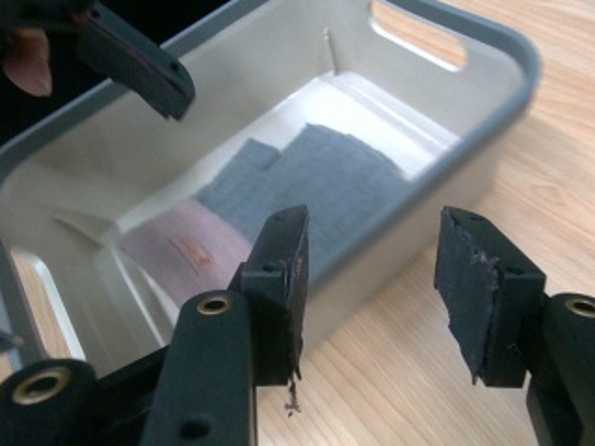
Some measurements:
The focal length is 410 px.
Depth ordering question: the glove near [313, 183] in front of the spot at pixel [532, 39] relative to the camera? (yes/no) Answer: yes
Depth ordering question: the spot at pixel [471, 177] in front of the spot at pixel [84, 285] relative to the camera? (yes/no) Answer: yes
Depth ordering question: the spot at pixel [313, 171] in front of the spot at pixel [199, 253] relative to the camera? (yes/no) Answer: no
Depth ordering question: the spot at pixel [499, 62] in front of the spot at pixel [198, 56] relative to the camera? (yes/no) Answer: yes
